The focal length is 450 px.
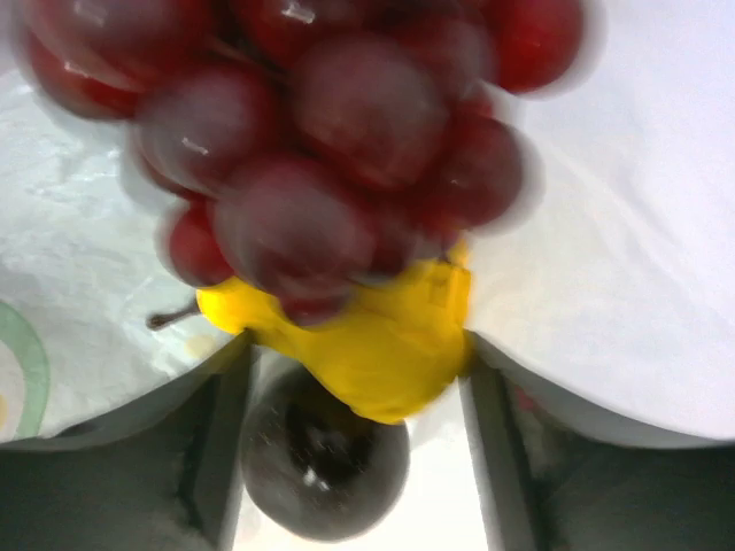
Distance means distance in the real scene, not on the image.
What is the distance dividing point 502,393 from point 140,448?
0.070m

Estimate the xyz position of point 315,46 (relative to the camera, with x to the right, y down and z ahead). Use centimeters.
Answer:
(-0.7, -3.1, 6.0)

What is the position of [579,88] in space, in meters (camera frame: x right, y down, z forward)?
(0.076, -0.066, 0.157)

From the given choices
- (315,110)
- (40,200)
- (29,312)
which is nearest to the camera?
(315,110)

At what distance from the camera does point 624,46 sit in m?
0.153

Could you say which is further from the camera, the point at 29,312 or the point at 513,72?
the point at 29,312

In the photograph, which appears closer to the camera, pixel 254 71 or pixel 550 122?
pixel 254 71

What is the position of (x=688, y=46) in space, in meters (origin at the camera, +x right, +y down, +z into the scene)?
(0.118, -0.084, 0.163)

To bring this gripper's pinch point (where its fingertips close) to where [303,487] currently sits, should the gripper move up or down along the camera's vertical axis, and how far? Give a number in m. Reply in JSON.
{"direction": "down", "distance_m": 0.043}

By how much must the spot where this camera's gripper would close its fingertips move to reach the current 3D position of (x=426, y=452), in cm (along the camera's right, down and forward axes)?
(4.1, 9.2, 13.8)

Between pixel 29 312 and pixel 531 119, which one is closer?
pixel 29 312

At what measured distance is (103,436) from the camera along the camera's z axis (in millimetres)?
65

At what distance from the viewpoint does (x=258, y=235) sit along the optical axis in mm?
65

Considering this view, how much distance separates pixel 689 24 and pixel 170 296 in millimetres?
204

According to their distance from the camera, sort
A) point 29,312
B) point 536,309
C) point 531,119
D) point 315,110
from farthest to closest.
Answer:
point 536,309 → point 531,119 → point 29,312 → point 315,110

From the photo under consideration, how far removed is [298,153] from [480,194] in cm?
3.1

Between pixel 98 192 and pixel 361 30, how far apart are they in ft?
0.303

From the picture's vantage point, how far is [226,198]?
0.068 meters

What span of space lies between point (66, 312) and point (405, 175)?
0.128 meters

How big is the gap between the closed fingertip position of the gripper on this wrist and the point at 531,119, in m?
0.098

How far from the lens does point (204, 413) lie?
3.59 inches

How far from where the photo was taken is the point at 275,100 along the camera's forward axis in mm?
64

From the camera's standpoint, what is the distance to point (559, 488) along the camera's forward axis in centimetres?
6.9

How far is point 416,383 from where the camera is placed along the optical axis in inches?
4.78

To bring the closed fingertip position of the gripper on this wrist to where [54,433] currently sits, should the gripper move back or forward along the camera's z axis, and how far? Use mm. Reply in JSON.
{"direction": "forward", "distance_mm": 21}

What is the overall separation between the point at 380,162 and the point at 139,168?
0.084m

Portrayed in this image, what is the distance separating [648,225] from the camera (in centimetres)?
22.3
